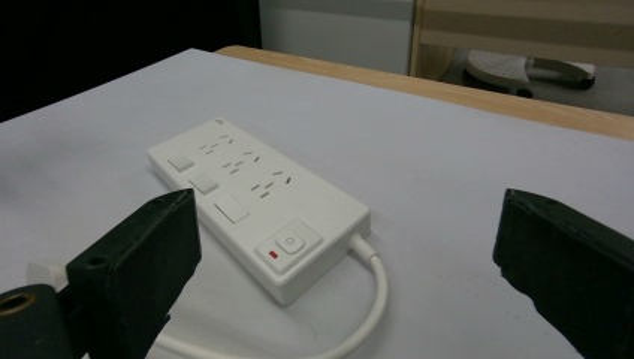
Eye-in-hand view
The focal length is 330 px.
**Question:** how far away is the strip from the camera in this shot
Answer in centimeters.
**Answer:** Approximately 24.1 centimetres.

**Question:** Does the strip surpass 5 centimetres in width?
**Answer:** Yes.

